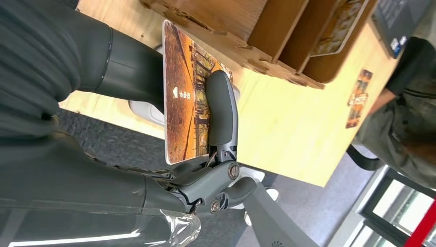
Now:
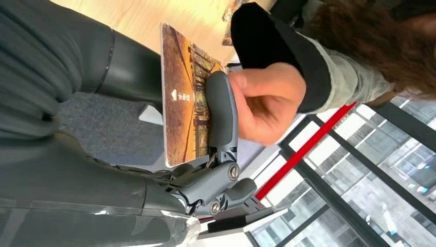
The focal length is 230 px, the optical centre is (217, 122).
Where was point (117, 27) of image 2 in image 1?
[266, 120]
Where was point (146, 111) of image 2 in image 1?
hidden
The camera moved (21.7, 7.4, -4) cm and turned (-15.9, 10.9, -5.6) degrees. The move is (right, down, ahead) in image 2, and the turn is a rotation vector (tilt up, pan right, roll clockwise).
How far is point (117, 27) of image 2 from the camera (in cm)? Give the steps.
Same point in image 1: (266, 120)
Lens distortion: small
Corrected for the turn = (266, 120) rotated by (15.9, -10.9, 5.6) degrees = (225, 58)
Disparity in x = 225 - 117 = 108 px
Pixels from centre = 225 - 217 = 8 px
Depth = (focal length * move right - pixels from centre * move ahead) / disparity = (230 * 21.7 - 8 * (-4)) / 108 = (4991 - (-32)) / 108 = 5023 / 108 = 46.5 cm
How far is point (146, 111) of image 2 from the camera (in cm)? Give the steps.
Same point in image 1: hidden, so can't triangulate
Depth ~ 157.0 cm
